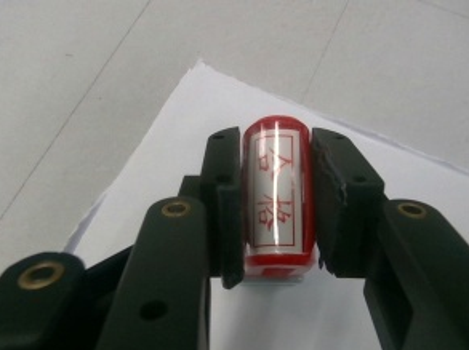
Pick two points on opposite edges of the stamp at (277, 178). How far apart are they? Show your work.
True size ≈ 5.1 cm
Edge pixels: (276, 115), (280, 278)
Size in the image = √((280 − 276)² + (278 − 115)²) = 163 px
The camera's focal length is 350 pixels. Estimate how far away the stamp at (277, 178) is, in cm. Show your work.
Depth = focal length × true size ÷ size in the image = 350 × 5.1 ÷ 163 = 11.0 cm
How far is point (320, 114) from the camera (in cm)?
15.5
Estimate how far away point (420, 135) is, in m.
0.153
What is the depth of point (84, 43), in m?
0.165
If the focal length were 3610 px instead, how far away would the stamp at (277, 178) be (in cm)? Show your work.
Depth = focal length × true size ÷ size in the image = 3610 × 5.1 ÷ 163 = 113.0 cm
